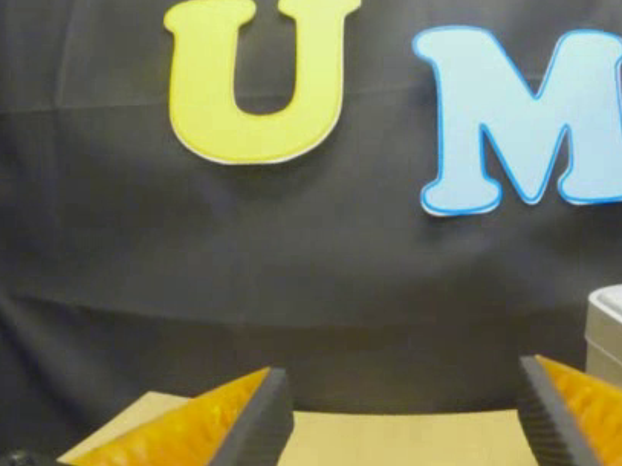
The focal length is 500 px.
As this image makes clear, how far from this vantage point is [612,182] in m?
0.71

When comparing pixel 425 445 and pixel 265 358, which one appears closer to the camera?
pixel 425 445

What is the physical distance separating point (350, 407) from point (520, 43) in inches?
30.88

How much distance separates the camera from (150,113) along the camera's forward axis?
812 millimetres

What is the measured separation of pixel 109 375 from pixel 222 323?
29.5 centimetres

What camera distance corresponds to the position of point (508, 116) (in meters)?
0.73

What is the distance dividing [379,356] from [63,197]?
65.4 centimetres

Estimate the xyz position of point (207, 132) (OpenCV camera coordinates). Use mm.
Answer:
(-179, -187, 799)

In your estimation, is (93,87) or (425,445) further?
(93,87)

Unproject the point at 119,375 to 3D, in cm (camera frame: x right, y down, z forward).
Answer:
(-37.6, 32.5, 87.6)

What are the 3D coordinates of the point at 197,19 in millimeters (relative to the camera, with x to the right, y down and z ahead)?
(-217, -426, 789)

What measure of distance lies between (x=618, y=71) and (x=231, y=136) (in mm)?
703

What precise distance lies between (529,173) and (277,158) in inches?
16.33

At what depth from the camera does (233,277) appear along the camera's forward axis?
2.665ft

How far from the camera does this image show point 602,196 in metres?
0.72

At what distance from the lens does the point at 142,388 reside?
2.864ft

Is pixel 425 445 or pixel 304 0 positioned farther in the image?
pixel 304 0

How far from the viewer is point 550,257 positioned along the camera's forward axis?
0.73 meters

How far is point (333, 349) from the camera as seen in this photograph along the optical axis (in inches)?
31.52

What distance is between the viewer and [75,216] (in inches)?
33.37

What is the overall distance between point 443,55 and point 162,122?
0.50 m
